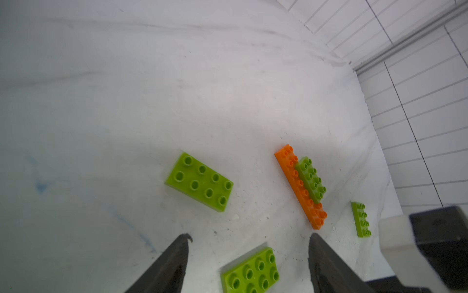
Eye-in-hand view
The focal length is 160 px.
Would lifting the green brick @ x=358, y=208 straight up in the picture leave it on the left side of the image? no
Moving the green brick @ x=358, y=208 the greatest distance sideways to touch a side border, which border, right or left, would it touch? left
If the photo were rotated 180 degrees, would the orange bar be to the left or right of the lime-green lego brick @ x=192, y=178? left
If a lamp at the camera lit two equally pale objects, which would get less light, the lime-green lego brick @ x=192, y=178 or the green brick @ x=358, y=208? the green brick
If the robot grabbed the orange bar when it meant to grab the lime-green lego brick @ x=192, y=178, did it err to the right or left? right
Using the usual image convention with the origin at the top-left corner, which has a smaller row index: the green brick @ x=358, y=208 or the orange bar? the orange bar
